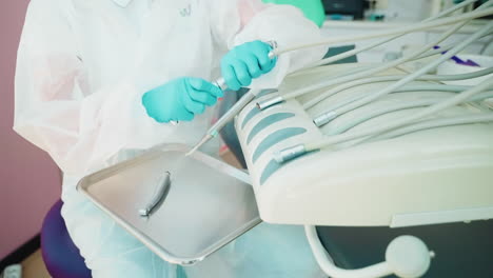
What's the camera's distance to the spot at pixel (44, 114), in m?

1.001 metres

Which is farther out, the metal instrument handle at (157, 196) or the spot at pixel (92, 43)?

the spot at pixel (92, 43)

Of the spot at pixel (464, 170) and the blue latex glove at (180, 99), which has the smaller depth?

the spot at pixel (464, 170)

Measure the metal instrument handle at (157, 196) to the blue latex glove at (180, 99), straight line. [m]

0.184 metres

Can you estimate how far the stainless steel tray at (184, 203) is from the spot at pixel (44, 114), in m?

0.346 metres

